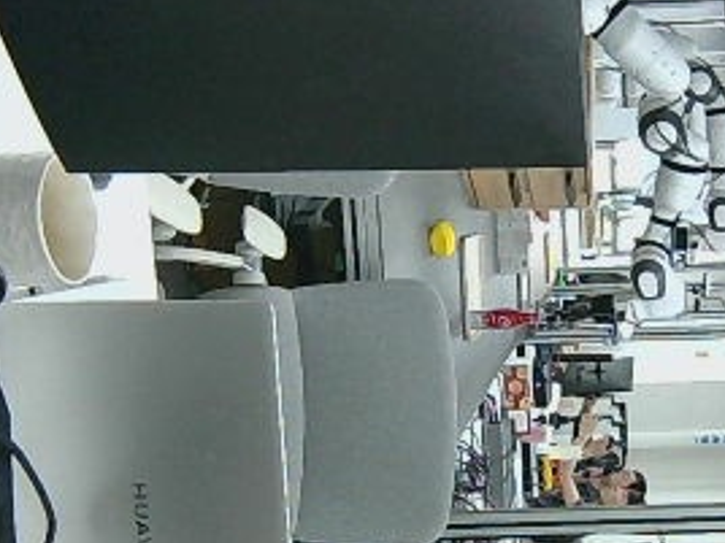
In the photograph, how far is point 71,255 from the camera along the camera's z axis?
84.2 centimetres

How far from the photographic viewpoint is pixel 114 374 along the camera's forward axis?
83.2cm

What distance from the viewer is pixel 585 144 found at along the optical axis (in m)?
0.726

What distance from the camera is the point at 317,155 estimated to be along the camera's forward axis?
0.767 metres

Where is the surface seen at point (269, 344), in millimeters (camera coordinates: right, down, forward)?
(-56, 45, 786)

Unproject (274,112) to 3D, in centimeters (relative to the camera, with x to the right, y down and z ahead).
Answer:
(-4.9, -9.1, 74.8)

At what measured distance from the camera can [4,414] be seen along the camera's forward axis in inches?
32.06

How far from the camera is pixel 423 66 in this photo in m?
0.708

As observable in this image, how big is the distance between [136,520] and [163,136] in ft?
0.832

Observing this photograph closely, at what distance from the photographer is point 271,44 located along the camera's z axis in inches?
28.24

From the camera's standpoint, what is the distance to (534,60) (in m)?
0.692

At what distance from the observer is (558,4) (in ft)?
2.199

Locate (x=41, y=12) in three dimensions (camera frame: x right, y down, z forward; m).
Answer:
(-0.175, -0.142, 0.744)
